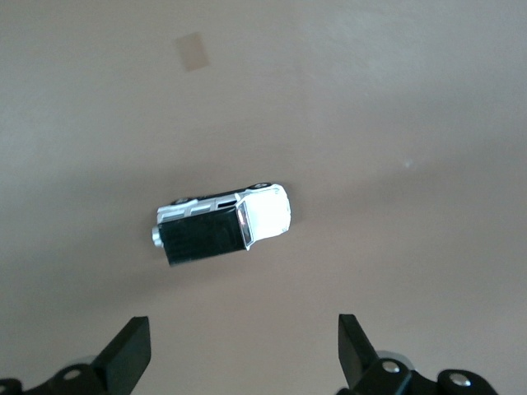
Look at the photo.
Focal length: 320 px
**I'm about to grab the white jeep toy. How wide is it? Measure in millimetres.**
58 millimetres

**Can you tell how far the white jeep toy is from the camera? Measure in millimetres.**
286 millimetres

